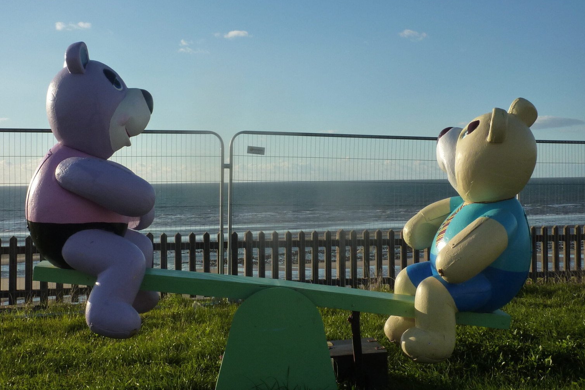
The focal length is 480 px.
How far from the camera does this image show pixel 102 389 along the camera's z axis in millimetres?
3010

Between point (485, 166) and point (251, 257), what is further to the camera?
point (251, 257)

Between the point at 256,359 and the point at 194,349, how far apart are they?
1.16 m

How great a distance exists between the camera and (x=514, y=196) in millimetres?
3149

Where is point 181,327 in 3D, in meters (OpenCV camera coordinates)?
(-1.04, 1.24, 4.50)

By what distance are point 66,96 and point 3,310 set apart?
3713 millimetres

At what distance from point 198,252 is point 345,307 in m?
11.8

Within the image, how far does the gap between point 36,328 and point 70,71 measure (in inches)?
113

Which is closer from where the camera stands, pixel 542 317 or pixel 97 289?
pixel 97 289

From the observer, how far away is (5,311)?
5195mm

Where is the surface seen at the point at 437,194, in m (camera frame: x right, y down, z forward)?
(2.59, -0.01, 8.66)

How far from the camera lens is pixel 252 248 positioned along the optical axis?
22.4ft

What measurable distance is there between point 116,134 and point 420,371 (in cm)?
260

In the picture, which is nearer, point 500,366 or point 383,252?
point 500,366

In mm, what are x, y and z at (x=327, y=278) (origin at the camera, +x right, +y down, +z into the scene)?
(491, 1188, 6849)

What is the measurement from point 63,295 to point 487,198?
213 inches

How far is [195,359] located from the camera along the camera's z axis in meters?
3.54

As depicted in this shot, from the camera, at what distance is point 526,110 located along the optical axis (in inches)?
123

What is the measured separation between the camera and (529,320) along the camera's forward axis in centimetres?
447

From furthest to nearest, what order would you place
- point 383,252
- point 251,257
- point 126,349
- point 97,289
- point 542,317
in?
point 383,252
point 251,257
point 542,317
point 126,349
point 97,289

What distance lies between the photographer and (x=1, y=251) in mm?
6271

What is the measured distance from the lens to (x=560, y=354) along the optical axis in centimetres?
365

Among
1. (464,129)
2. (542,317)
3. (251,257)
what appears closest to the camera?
(464,129)
